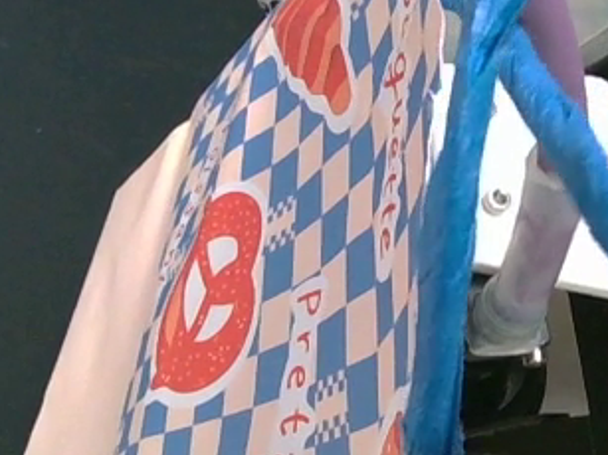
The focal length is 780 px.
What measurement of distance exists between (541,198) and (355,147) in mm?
44

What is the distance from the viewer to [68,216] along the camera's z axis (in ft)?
1.685

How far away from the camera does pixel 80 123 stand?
1.833 feet

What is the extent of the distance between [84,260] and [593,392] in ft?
1.225

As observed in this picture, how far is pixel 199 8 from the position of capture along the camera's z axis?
0.604 meters

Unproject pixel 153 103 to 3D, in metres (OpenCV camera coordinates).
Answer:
(-0.101, -0.084, 0.556)

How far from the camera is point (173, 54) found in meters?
0.581

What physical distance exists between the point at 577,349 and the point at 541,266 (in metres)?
0.067

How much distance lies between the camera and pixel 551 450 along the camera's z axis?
0.189 meters

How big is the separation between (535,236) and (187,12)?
20.53 inches

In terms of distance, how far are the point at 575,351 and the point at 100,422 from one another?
193mm

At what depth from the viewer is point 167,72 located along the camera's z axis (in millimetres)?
571

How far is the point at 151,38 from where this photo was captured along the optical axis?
1.954ft

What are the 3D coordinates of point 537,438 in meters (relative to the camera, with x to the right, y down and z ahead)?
(0.061, 0.055, 0.194)

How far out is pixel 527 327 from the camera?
138mm

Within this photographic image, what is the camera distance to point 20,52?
2.020ft

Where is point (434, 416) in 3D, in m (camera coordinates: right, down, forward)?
(0.016, 0.024, 0.096)
